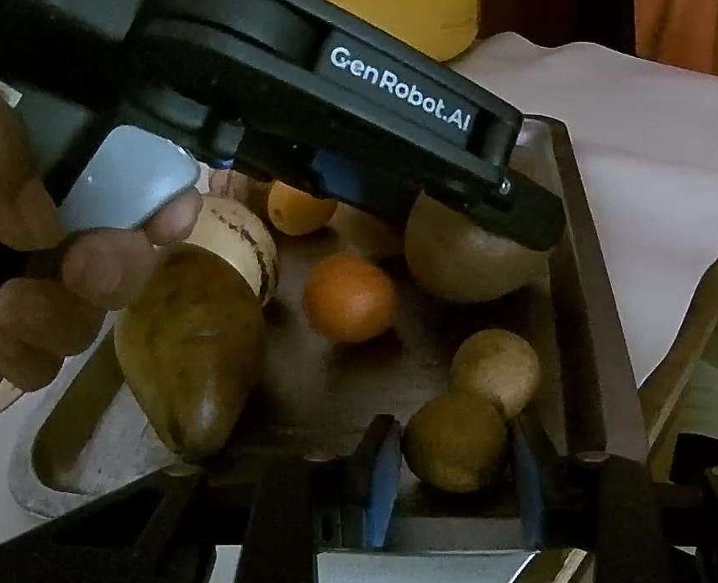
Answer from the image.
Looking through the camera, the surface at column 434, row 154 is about 4.9 in away.
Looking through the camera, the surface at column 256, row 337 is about 8.2 in away.
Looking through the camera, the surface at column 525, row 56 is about 21.6 in away.
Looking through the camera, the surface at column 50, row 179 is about 5.3 in away.
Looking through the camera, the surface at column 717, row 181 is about 10.8 in away.
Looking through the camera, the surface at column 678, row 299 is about 8.5 in away.
